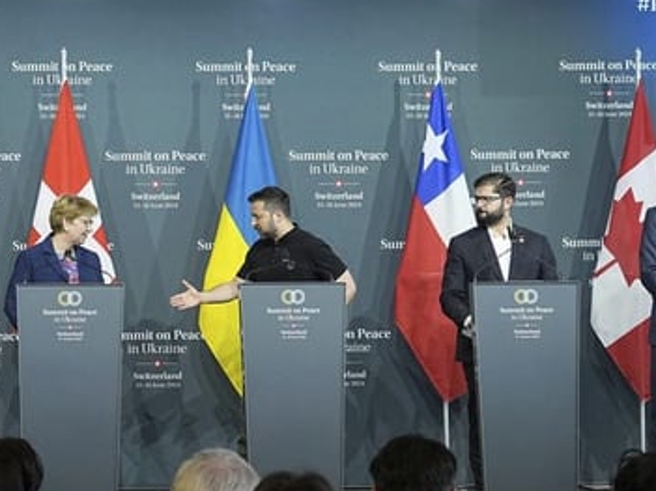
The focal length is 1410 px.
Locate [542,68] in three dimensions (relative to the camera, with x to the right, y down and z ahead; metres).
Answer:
(1.21, -1.01, 8.26)

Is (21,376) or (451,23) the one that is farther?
(451,23)

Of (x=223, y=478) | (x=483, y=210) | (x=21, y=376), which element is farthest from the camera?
(x=483, y=210)

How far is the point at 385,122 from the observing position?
812 cm

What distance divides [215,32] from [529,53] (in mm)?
1795

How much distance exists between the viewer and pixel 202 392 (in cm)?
784

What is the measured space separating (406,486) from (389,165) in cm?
507

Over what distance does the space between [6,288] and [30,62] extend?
1.29 metres

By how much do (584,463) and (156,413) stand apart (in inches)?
94.9

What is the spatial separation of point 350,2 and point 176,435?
8.72ft

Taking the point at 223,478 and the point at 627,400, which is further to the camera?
the point at 627,400

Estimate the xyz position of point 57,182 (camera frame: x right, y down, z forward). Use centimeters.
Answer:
(-149, -35, 767)

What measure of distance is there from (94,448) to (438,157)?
2984mm

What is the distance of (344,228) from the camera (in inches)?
317

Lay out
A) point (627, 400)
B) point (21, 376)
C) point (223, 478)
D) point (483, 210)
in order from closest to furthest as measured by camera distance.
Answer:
point (223, 478)
point (21, 376)
point (483, 210)
point (627, 400)

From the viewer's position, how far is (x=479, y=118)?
818cm

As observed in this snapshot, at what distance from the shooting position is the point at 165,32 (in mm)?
8001

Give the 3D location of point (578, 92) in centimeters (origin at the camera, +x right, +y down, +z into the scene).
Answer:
(141, -87, 827)

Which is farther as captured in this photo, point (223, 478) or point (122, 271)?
point (122, 271)

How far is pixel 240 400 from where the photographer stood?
782 cm

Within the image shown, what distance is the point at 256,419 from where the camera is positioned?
594 centimetres

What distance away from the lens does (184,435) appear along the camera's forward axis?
7.79 meters

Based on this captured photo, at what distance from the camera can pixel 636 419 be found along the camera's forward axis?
320 inches
